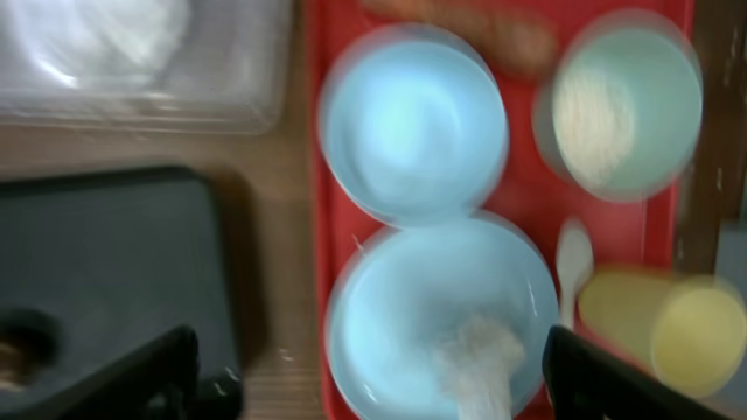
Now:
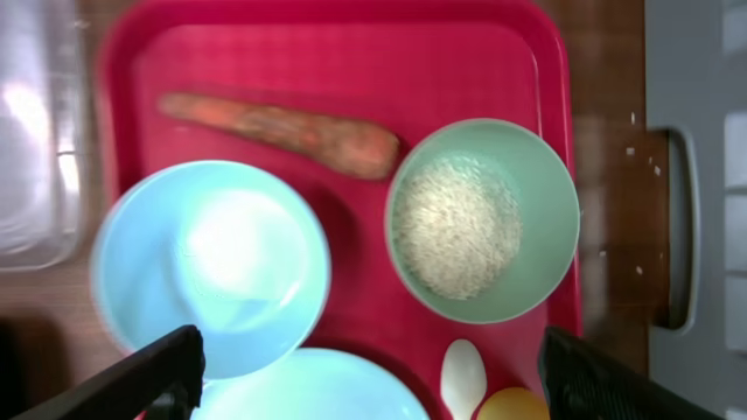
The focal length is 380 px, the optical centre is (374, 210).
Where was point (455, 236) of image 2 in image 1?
[587, 136]
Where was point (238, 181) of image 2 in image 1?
[428, 68]
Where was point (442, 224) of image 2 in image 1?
[579, 125]
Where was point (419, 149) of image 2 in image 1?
[586, 51]
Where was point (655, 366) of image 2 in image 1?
[722, 266]
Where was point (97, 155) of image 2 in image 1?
[297, 39]
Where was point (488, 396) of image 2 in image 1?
[593, 278]
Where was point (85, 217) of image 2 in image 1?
[283, 94]
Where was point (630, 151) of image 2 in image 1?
[726, 81]
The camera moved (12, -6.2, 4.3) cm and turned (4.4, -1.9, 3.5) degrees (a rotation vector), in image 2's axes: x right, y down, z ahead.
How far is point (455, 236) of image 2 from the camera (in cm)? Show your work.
Match in image 1: (587, 136)
Lens distortion: small
Without the rotation = (587, 136) rotated by (-4.4, 1.9, -3.5) degrees = (597, 152)
Parallax in x = 597 - 455 = 142 px
Pixels from centre = 597 - 374 = 223 px
Depth = (focal length * move right - pixels from centre * move ahead) / parallax = (380 * 12 - 223 * 4.3) / 142 = (4560 - 958.9) / 142 = 3601.1 / 142 = 25.4 cm
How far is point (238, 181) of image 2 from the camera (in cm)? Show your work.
Match in image 1: (428, 68)
Lens distortion: small
Without the rotation = (428, 68) rotated by (-4.4, 1.9, -3.5) degrees = (432, 96)
Parallax in x = 432 - 238 = 194 px
Pixels from centre = 432 - 374 = 58 px
Depth = (focal length * move right - pixels from centre * move ahead) / parallax = (380 * 12 - 58 * 4.3) / 194 = (4560 - 249.4) / 194 = 4310.6 / 194 = 22.2 cm
